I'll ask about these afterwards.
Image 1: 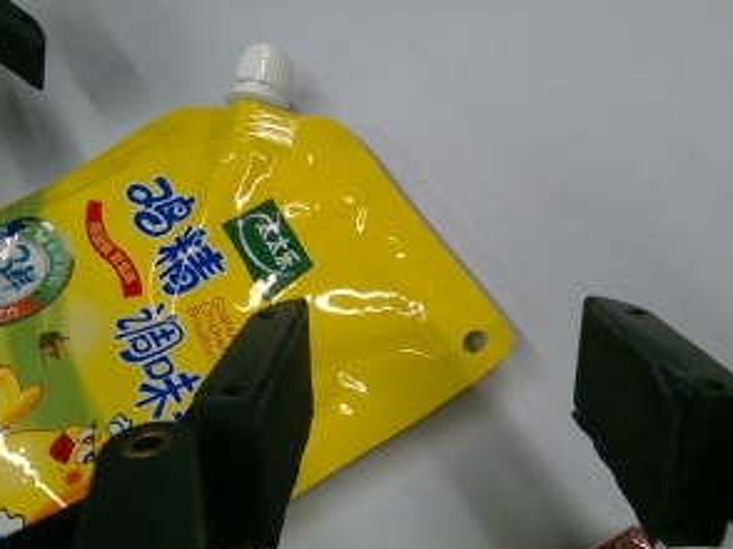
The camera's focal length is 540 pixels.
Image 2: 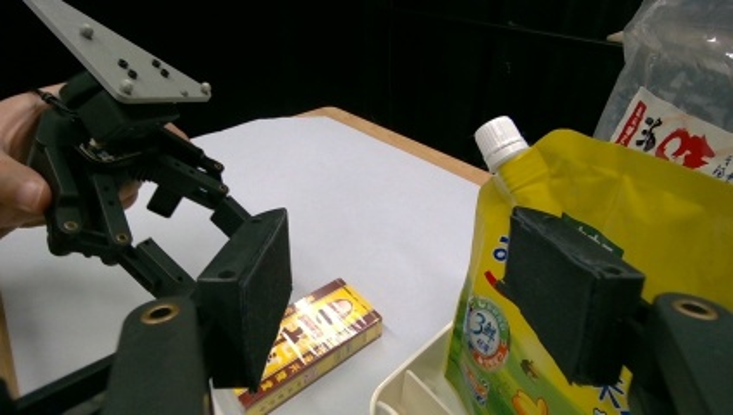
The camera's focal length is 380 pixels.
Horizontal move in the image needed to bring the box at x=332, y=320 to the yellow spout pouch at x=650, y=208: right.
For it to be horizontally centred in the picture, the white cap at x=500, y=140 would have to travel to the left.
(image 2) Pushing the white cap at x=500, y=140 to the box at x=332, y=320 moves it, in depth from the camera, farther
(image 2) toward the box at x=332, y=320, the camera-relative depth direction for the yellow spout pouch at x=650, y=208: farther
